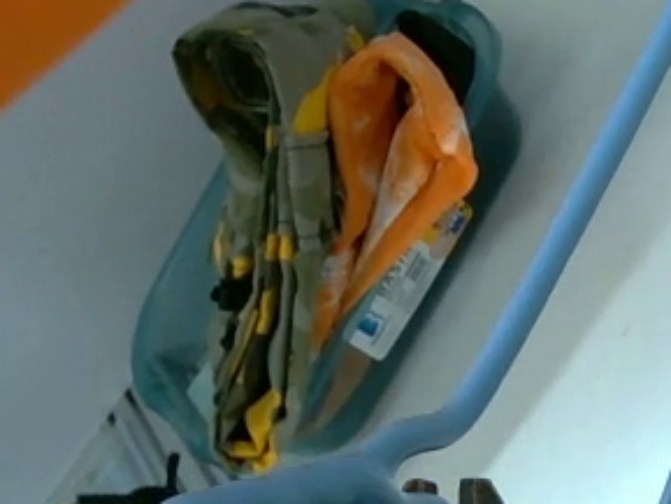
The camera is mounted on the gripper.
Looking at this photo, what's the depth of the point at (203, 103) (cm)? 57.8 cm
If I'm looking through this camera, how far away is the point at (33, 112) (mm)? 759 mm
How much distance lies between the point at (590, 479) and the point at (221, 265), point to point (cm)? 32.8 cm
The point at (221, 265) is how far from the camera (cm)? 70.4 cm
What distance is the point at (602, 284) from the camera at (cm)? 56.1 cm
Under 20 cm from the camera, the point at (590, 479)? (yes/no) no
